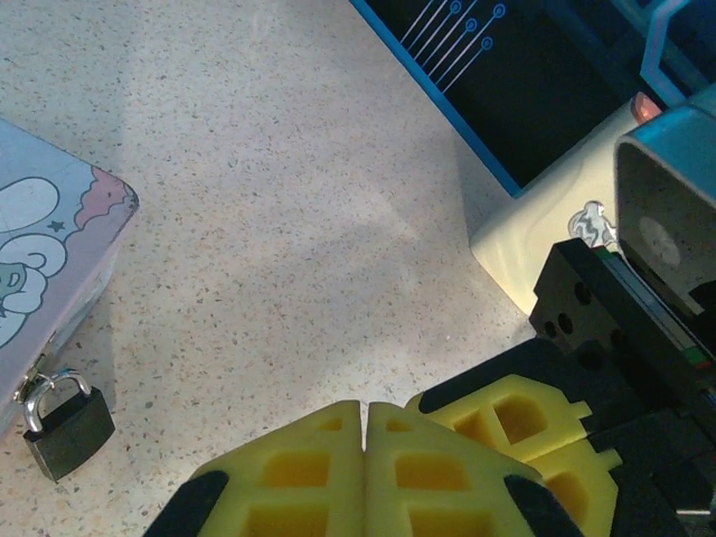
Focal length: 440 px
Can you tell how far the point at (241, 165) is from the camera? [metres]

0.360

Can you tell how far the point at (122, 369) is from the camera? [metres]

0.234

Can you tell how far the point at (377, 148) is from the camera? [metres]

0.489

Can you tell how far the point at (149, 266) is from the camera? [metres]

0.271

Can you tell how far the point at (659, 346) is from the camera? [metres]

0.102

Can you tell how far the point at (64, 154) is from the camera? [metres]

0.197

